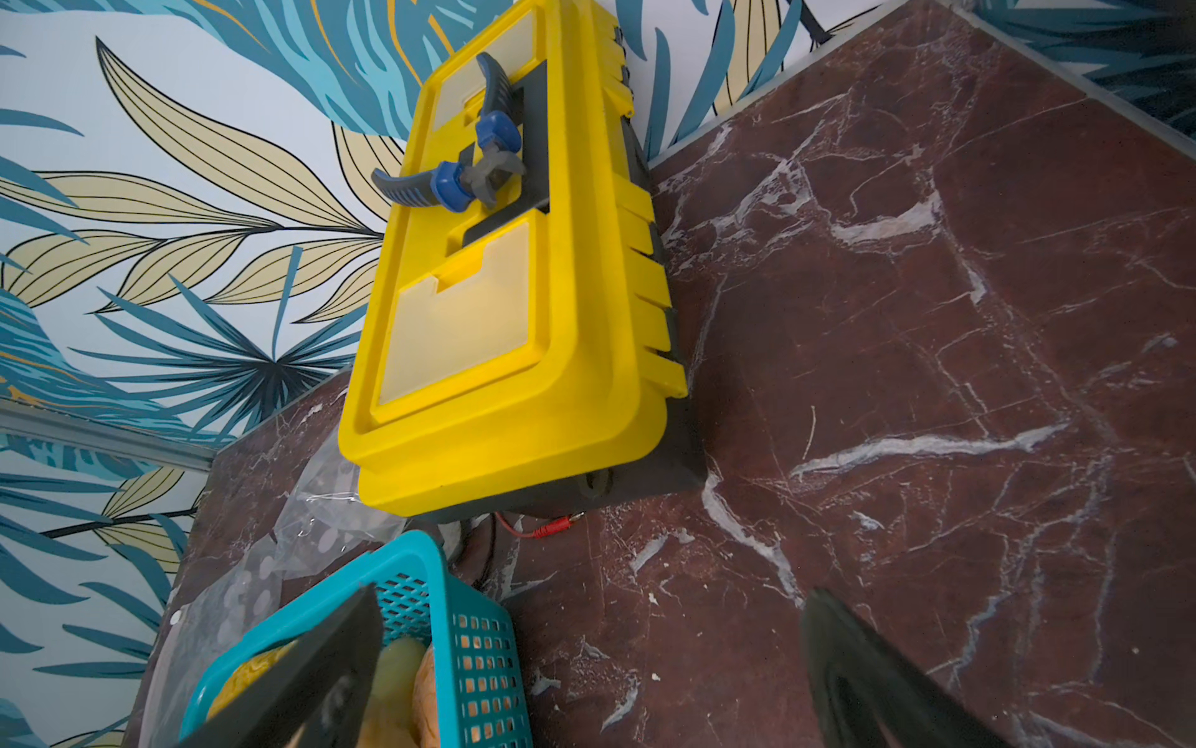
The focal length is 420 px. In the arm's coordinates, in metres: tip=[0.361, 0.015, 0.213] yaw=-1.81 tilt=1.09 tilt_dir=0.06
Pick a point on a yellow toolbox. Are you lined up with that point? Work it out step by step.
Yellow toolbox: at (517, 401)
Where the gripper would land if it went straight down: (760, 632)
Offset right in the image ≈ -0.043 m
Offset up in the image ≈ 0.068 m
Image right, in the arm's axes = (cos(yaw), sin(yaw)) = (cos(-1.81), sin(-1.81)) = (-0.237, -0.972)
Image up, in the arm's axes = (-sin(yaw), cos(yaw)) = (0.972, -0.237)
Move = offset right × image right + offset up × image up = -0.043 × (-0.237, -0.972) + 0.068 × (0.972, -0.237) = (0.076, 0.026) m
Goal = tip + move = (0.361, 0.015) + (0.076, 0.026) = (0.437, 0.041) m
Distance to move = √(0.076² + 0.026²) = 0.080 m
Lined up (within 0.02 m)? 0.080 ≥ 0.02, so no
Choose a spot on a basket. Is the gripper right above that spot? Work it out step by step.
Basket: at (433, 609)
Where the gripper would land if it went straight down: (760, 632)
Offset right in the image ≈ -0.154 m
Offset up in the image ≈ 0.009 m
Image right, in the arm's axes = (cos(yaw), sin(yaw)) = (cos(-1.81), sin(-1.81)) = (-0.237, -0.972)
Image up, in the arm's axes = (-sin(yaw), cos(yaw)) = (0.972, -0.237)
Move = offset right × image right + offset up × image up = -0.154 × (-0.237, -0.972) + 0.009 × (0.972, -0.237) = (0.045, 0.148) m
Goal = tip + move = (0.361, 0.015) + (0.045, 0.148) = (0.406, 0.163) m
Distance to move = √(0.045² + 0.148²) = 0.155 m
Lined up (within 0.02 m)? 0.155 ≥ 0.02, so no
